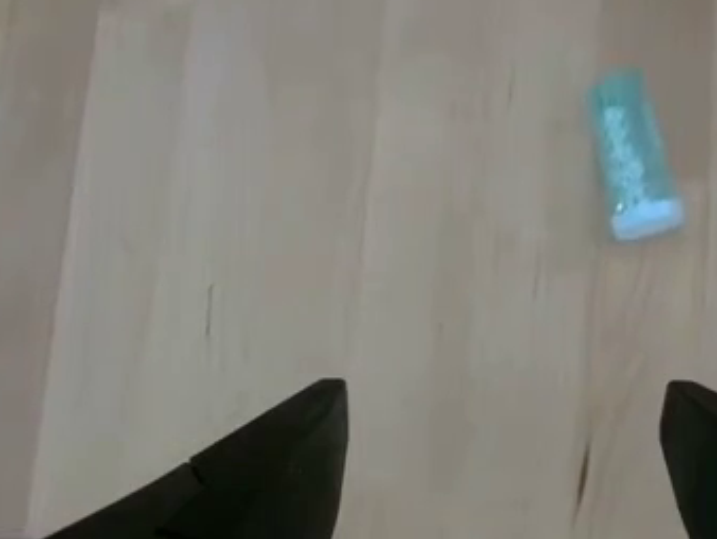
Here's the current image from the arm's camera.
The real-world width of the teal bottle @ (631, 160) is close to 25 mm.
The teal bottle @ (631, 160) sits 270 mm from the camera.
